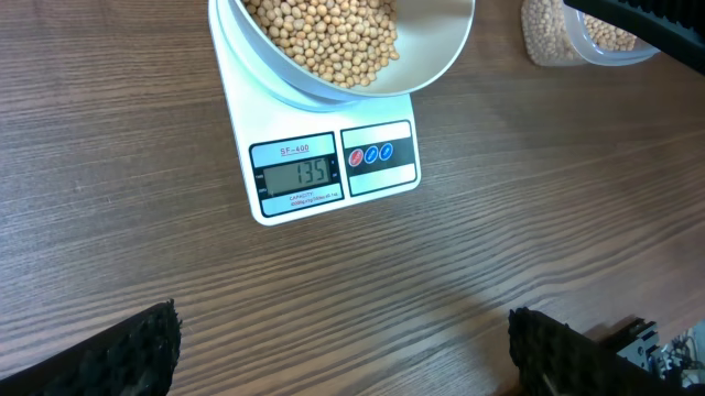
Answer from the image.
### What's the depth to the spot at pixel [78, 261]?
A: 0.146 metres
B: 0.092 metres
C: 0.232 metres
D: 0.058 metres
C

### What's the depth to the spot at pixel [294, 312]?
A: 0.062 metres
B: 0.290 metres
C: 0.134 metres
B

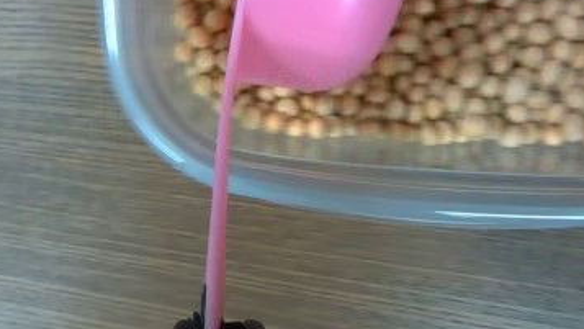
### What's the depth to the spot at pixel [10, 264]?
A: 0.063 metres
B: 0.035 metres
C: 0.210 metres
D: 0.115 metres
C

### What's the depth to the spot at pixel [540, 38]?
A: 0.326 metres
B: 1.470 metres
C: 0.153 metres
D: 0.692 metres
C

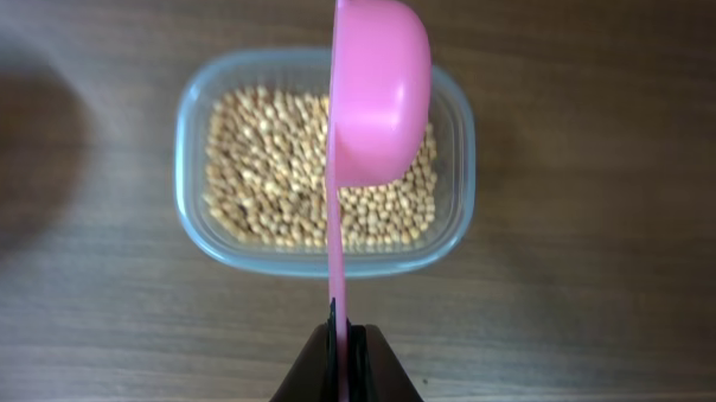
### What's the depth to the spot at pixel [472, 300]?
A: 0.286 metres
B: 1.073 metres
C: 0.554 metres
D: 2.079 metres
A

### What's the depth to the spot at pixel [243, 110]?
A: 0.047 metres
B: 0.221 metres
C: 0.102 metres
D: 0.479 metres
B

